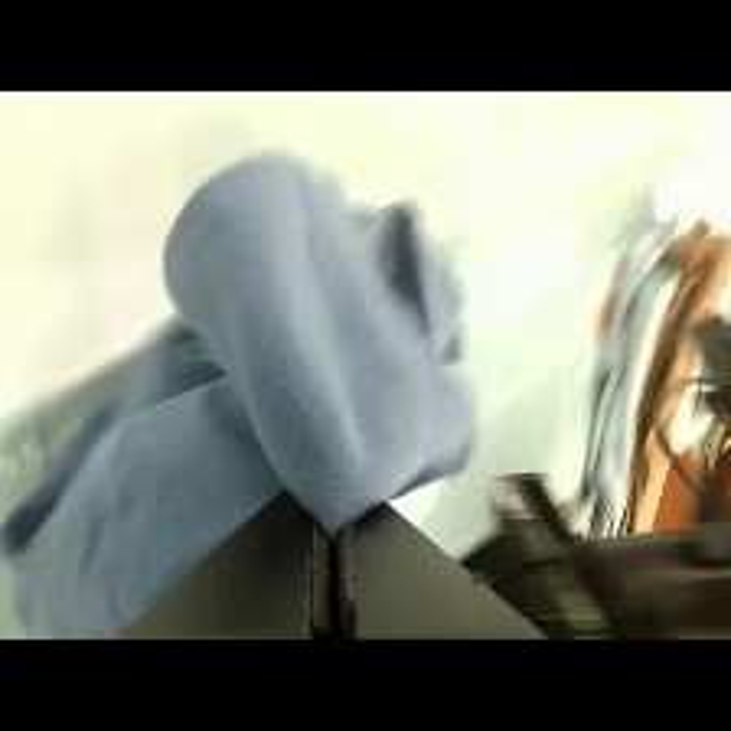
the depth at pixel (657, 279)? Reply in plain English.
The range from the camera to pixel (657, 279) is 84.7 centimeters.
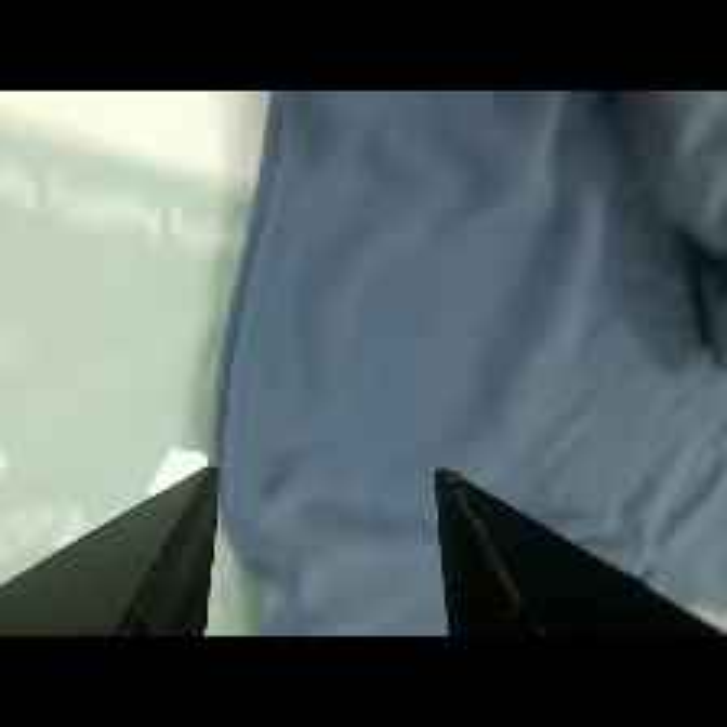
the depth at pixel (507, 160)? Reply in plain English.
The range from the camera to pixel (507, 160) is 28.4 centimeters.
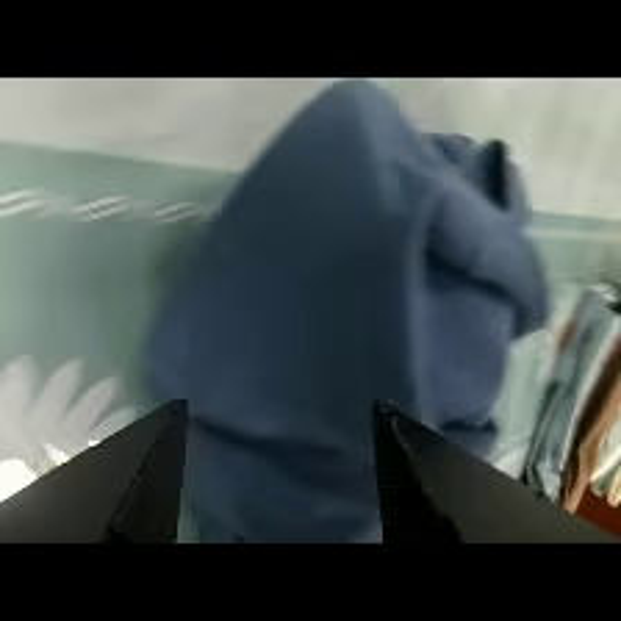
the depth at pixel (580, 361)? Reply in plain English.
The range from the camera to pixel (580, 361) is 84.9 centimeters.
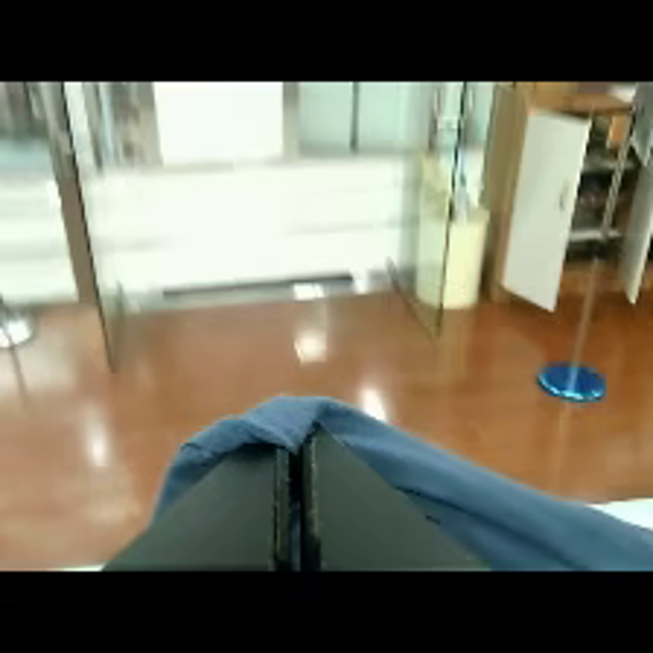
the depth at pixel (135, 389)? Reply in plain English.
The range from the camera to pixel (135, 389) is 248.8 centimeters.
